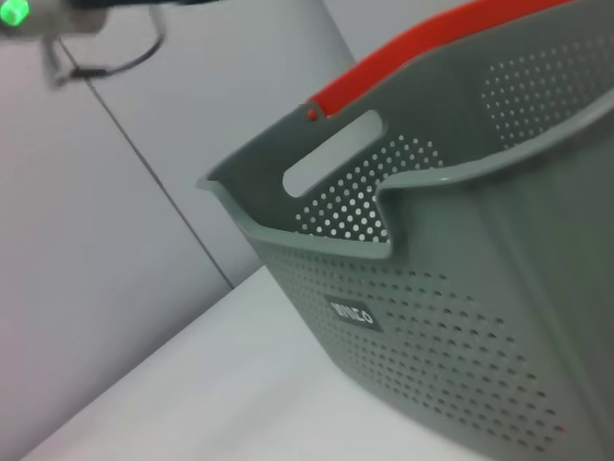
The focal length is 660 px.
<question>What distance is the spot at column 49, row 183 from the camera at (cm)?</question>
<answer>80.2</answer>
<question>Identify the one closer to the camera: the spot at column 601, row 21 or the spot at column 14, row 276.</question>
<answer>spot at column 601, row 21</answer>
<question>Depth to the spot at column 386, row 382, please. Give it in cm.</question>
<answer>42.2</answer>
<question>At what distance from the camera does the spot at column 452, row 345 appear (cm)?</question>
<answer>31.4</answer>
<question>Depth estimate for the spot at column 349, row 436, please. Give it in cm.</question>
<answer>47.3</answer>
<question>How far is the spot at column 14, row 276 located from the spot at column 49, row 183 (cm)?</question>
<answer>11.7</answer>
